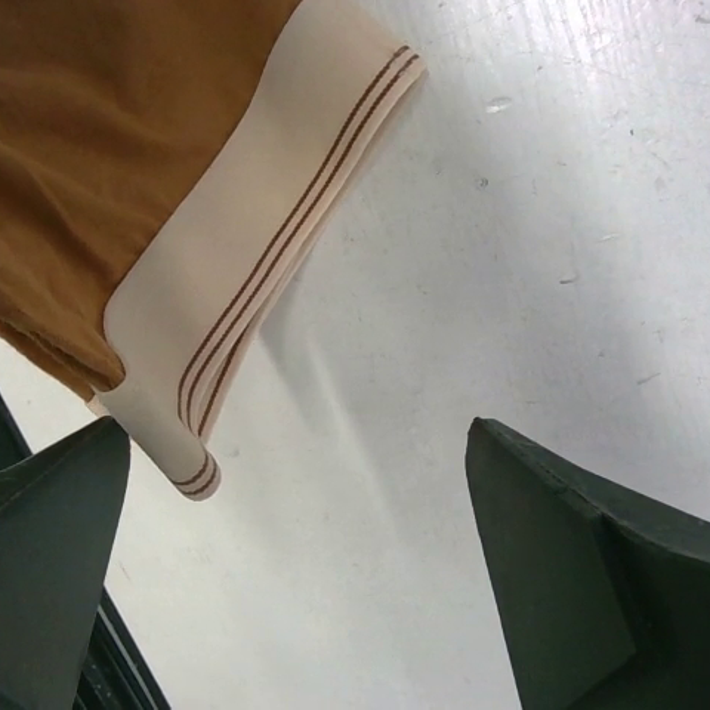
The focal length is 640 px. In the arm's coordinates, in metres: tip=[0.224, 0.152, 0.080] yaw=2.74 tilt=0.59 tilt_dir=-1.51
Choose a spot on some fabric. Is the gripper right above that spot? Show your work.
Fabric: pixel (83, 156)
Where the gripper would land: (358, 337)
Gap right in the picture ≈ -0.062 m
Gap up in the picture ≈ 0.059 m
Picture right, in the arm's axes = (cos(yaw), sin(yaw)) = (cos(2.74), sin(2.74)) = (-0.920, 0.391)
Picture up, in the arm's axes = (-sin(yaw), cos(yaw)) = (-0.391, -0.920)
Move = gap right · picture right + gap up · picture up = -0.062 · (-0.920, 0.391) + 0.059 · (-0.391, -0.920) = (0.034, -0.079) m
New position = tip + move = (0.224, 0.152) + (0.034, -0.079) = (0.258, 0.073) m
Distance to move = √(0.034² + (-0.079)²) = 0.086 m
Lined up (within 0.02 m)? 0.086 ≥ 0.02, so no
